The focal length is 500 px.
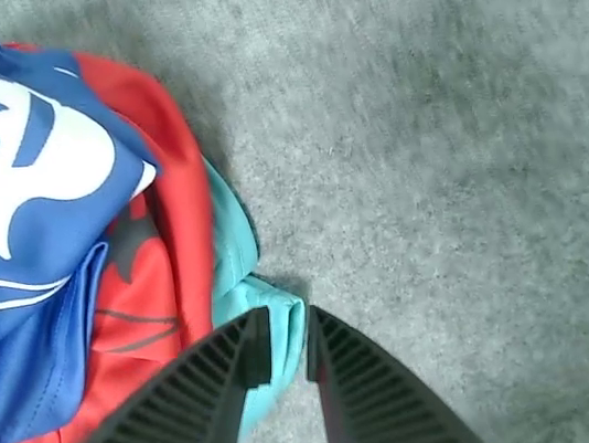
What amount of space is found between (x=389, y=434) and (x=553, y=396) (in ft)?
0.657

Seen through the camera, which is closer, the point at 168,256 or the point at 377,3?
the point at 168,256

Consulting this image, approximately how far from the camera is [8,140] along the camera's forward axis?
0.547 feet

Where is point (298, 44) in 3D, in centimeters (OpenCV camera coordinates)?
(0.2, -8.8, 25.3)

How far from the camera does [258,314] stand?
125 mm

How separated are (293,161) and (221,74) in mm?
59

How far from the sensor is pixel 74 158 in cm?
17.6

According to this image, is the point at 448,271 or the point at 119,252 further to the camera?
the point at 448,271

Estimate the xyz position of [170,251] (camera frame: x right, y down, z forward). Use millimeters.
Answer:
(-56, 13, 223)

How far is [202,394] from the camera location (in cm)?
9.6

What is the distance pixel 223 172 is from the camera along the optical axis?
0.262 metres

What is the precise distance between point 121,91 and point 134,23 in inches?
2.06

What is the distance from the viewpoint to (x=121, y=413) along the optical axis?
9.0 centimetres

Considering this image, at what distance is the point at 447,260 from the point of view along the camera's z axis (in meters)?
0.247

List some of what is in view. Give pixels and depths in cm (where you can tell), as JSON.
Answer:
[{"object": "blue shirt", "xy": [47, 334], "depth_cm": 21.5}, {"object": "teal shirt", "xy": [263, 302]}, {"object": "red shirt", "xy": [173, 189], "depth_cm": 22.5}]

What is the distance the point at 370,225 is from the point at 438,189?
38 mm

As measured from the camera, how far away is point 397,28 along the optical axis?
24.5 centimetres

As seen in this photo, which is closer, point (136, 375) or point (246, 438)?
point (136, 375)
